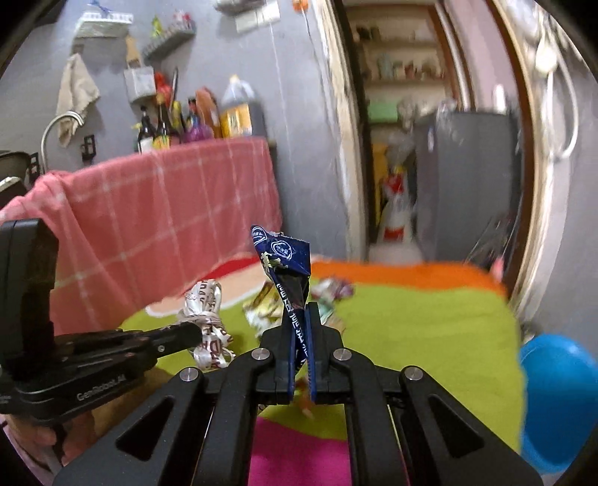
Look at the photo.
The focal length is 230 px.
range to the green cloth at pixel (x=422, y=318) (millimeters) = 217
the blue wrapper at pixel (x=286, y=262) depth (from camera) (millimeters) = 129
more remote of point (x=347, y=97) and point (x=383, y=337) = point (x=347, y=97)
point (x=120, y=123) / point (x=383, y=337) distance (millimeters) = 1027
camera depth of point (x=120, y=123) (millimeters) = 582
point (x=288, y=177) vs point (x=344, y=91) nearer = point (x=344, y=91)
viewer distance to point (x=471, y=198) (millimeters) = 811
